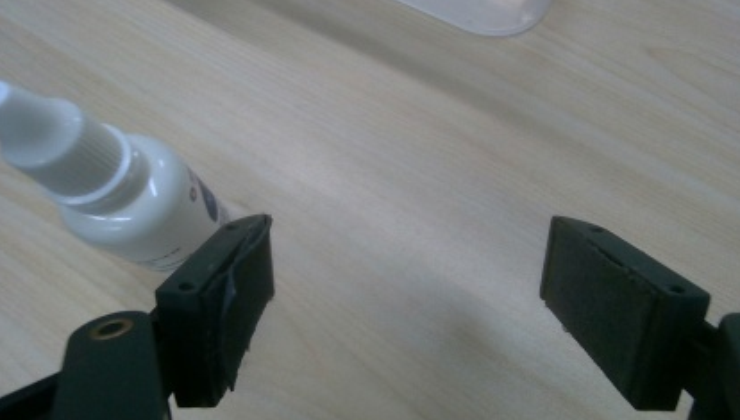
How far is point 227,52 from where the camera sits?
0.567 ft

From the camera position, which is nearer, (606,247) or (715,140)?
(606,247)

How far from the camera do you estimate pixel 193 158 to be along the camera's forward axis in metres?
0.15

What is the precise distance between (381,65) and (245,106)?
6.1 centimetres

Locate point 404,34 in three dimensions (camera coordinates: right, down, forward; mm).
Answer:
(16, -80, 178)

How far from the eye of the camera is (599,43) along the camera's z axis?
0.18 m

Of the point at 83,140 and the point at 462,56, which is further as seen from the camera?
the point at 462,56

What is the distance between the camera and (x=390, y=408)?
0.12 metres

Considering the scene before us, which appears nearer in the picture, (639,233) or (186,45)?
(639,233)

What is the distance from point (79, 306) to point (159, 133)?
0.07 m

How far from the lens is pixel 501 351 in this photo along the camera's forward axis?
130mm

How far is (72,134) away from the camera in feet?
0.24

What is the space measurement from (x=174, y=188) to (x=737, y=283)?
0.19m

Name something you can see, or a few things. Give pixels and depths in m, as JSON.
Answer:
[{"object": "bottle", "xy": [118, 197], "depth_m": 0.085}]

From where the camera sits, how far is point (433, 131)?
160mm

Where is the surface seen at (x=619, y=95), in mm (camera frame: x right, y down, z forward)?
(108, -50, 167)

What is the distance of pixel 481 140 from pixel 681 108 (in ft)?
0.29

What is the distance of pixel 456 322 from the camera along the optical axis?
0.13 m
